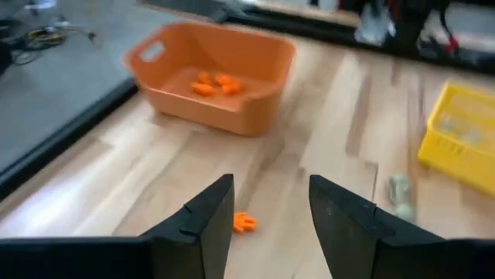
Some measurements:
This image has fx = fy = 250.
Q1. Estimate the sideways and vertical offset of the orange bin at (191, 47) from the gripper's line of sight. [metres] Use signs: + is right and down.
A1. -0.106, -0.060

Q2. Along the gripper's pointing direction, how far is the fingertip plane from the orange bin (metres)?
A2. 0.337

